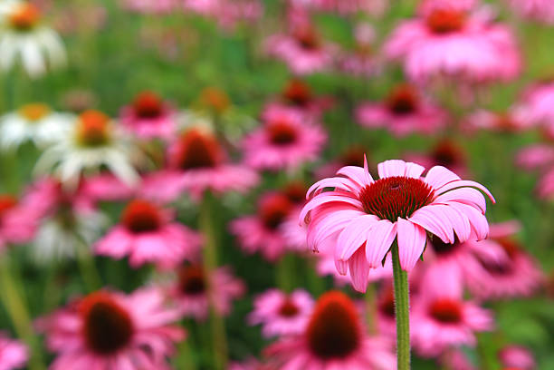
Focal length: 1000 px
gripper aperture needed for the pink petal @ <410, 243> in mm? Number only.
11

Pick the nearer of the pink petal @ <410, 243> and the white coneflower @ <90, 150>.
pink petal

How far into the scene is the coneflower center cone @ <396, 197>, counting from the camera in mm? Number only.
418

Judging true size rather than image size, which is larger, the coneflower center cone @ <396, 197> or the pink coneflower @ <391, 214>?
pink coneflower

